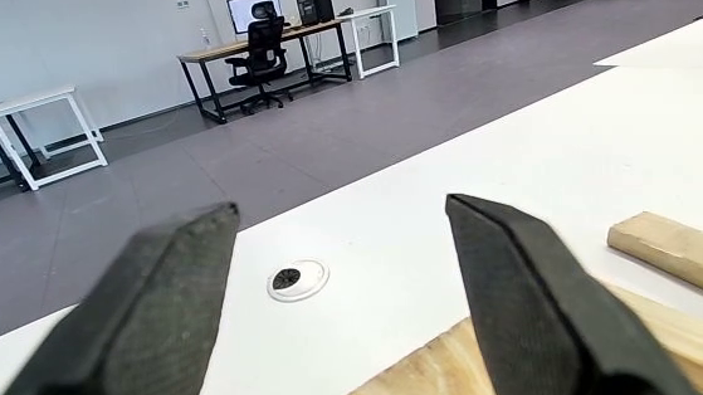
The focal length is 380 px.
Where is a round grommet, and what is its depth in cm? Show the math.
Pixel: (298, 281)
Edge pixels: (270, 295), (325, 267)
Size in pixels = √((325 − 270)² + (295 − 267)²) = 62 px
Real size ≈ 6.1 cm
Depth = focal length × real size / size in pixels = 380 × 6.1 / 62 = 37.4 cm
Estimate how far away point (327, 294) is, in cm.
34.9
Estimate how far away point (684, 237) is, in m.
0.272
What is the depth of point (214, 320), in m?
0.082
